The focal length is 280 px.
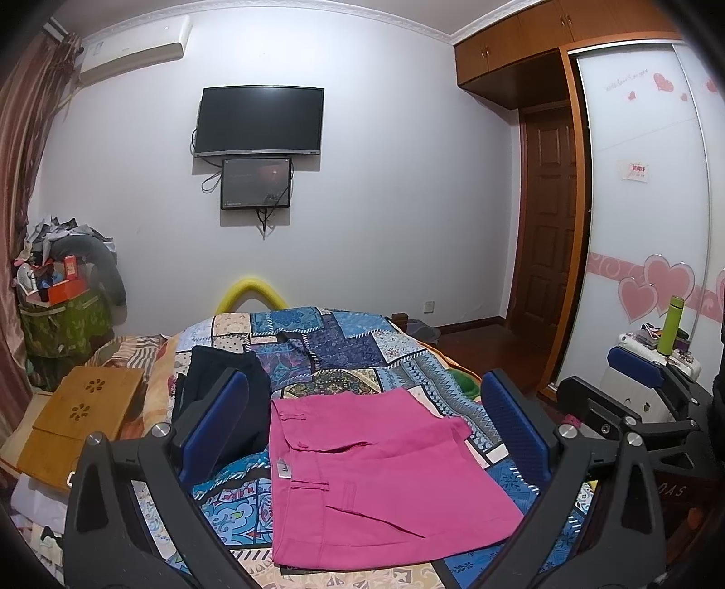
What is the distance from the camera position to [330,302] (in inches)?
71.26

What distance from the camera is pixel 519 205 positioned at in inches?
82.70

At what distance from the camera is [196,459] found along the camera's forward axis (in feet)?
0.220

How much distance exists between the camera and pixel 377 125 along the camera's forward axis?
5.210 ft

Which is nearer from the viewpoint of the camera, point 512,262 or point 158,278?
point 158,278

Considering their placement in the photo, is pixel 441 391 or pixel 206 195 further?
pixel 206 195

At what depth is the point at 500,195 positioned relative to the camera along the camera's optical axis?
2.116 meters

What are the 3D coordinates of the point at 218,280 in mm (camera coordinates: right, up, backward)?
(-869, 69, -1507)

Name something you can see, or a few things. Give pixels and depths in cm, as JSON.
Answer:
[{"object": "patchwork bed", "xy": [345, 349], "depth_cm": 84.4}]

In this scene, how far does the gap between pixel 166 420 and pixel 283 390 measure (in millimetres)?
305

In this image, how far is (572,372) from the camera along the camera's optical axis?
1.155m

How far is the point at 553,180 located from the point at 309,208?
1878 millimetres

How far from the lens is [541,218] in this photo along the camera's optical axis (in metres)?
1.897

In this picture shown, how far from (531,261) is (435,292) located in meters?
0.906

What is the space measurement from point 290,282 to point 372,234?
60.7 centimetres

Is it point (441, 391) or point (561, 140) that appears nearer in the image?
point (441, 391)

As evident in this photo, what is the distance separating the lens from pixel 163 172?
3.951ft

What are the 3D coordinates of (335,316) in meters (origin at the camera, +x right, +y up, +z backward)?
(-0.103, -0.087, -1.004)
